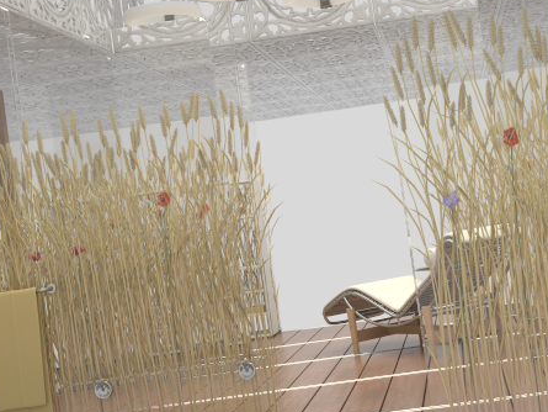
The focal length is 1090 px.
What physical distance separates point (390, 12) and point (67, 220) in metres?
2.27

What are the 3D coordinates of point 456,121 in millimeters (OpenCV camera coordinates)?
(693, -321, 4110)

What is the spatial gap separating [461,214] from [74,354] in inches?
94.8

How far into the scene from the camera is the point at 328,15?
34.6 ft

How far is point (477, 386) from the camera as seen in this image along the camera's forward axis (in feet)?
13.5

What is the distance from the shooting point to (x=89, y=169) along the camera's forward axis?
5.65 metres

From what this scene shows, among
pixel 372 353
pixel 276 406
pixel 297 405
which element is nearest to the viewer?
pixel 276 406

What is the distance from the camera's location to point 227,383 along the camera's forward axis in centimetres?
553

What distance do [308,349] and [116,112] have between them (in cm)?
370

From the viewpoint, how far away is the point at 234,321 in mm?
5526

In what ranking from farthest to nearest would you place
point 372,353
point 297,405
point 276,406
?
1. point 372,353
2. point 297,405
3. point 276,406

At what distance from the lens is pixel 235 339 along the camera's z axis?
5523mm

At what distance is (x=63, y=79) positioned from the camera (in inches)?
223

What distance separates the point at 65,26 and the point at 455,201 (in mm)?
2492

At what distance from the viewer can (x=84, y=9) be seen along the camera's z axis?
18.5 ft

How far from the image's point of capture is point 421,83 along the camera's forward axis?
4131 mm

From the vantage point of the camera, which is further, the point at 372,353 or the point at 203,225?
the point at 372,353

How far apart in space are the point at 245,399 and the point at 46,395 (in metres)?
0.99

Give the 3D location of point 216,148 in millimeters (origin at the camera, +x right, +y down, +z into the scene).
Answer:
(-286, -288, 5540)

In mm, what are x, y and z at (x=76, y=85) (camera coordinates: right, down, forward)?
(-986, -608, 5656)

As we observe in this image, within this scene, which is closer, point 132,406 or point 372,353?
point 132,406

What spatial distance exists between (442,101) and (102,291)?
2278 mm
